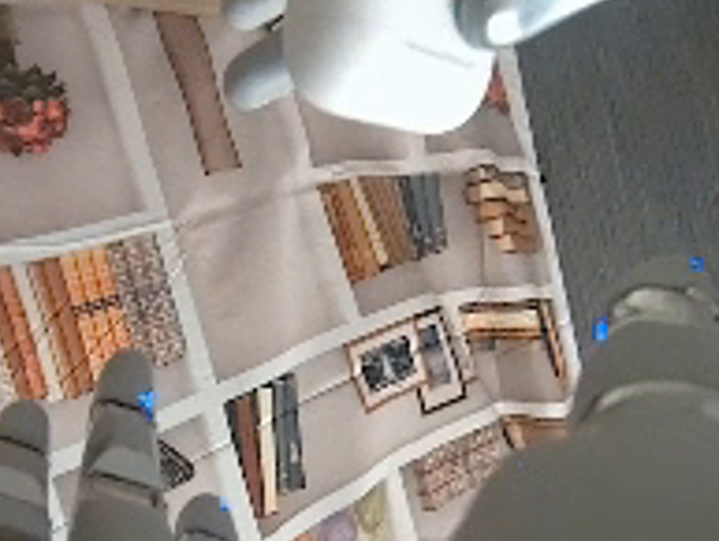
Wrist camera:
Query: Please compare the spot at pixel (277, 416) and the spot at pixel (355, 139) and say which is nearer to the camera.
Result: spot at pixel (277, 416)
Query: Out of the spot at pixel (441, 404) and the spot at pixel (214, 110), which one is the farther away?
Result: spot at pixel (441, 404)
Query: is the spot at pixel (504, 162) further away than 800mm from cam
Answer yes or no.
Result: yes
Query: At what distance from the camera does the spot at pixel (370, 248) appear? [mm] Digits only.
Result: 930
